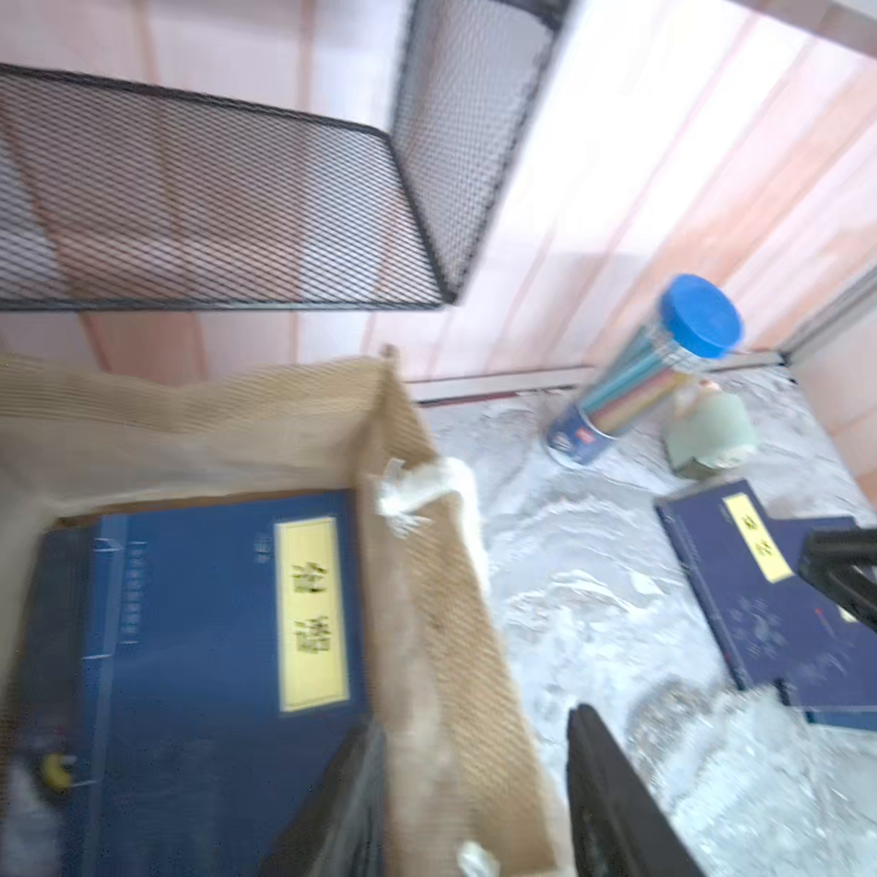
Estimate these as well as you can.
From where the picture was taken, the navy book at pixel (221, 696) is about 24.5 cm away.
With respect to the gripper tips, the lateral displacement of the blue-lidded pencil jar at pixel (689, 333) is 15.4 cm to the right.
The axial distance from the jaws to the blue-lidded pencil jar is 28.6 cm.
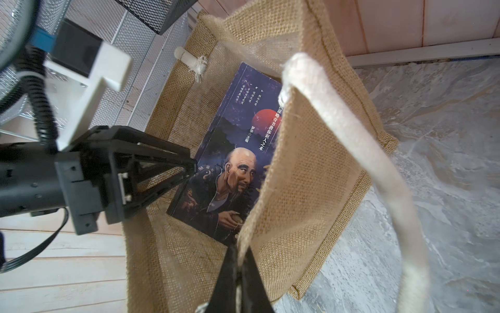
From where the picture was taken, the navy book is about 20.6 cm away.
With respect to the gripper tips, the lateral displacement of the navy book is 3.2 cm to the left.
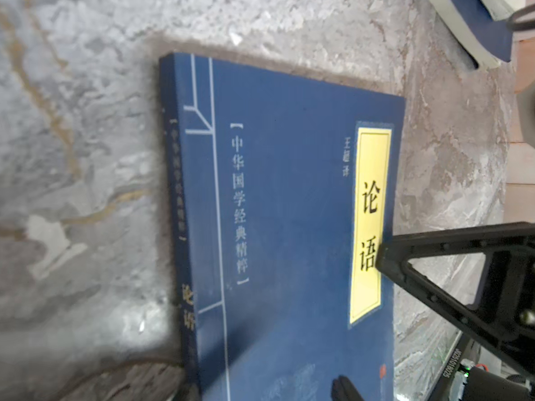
From where the picture was taken, the book at pixel (284, 146) is about 10.6 cm away.
With respect to the gripper tips, the lateral displacement of the book at pixel (284, 146) is 0.6 cm to the right.
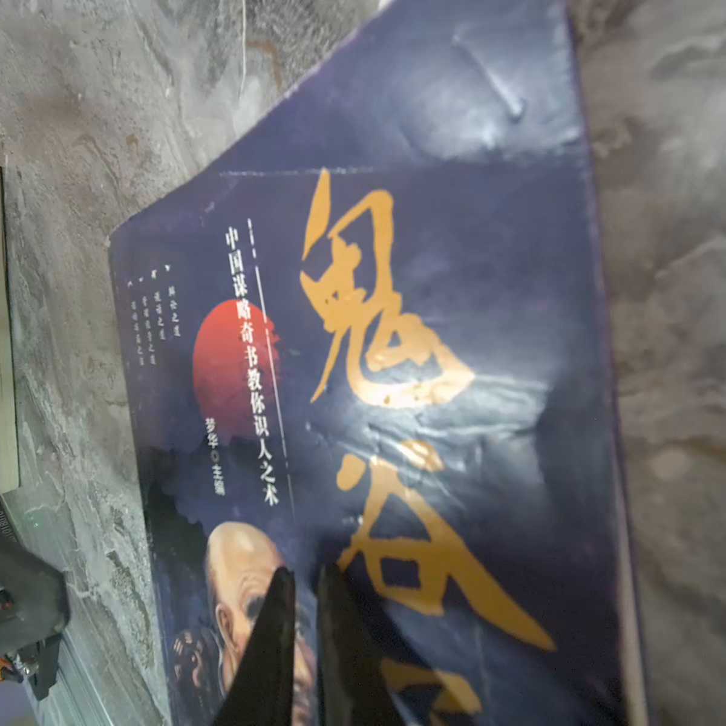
From where the picture was taken, the navy book at pixel (360, 288) is about 8.6 cm away.
With respect to the gripper tips, the lateral displacement of the navy book at pixel (360, 288) is 0.9 cm to the right.
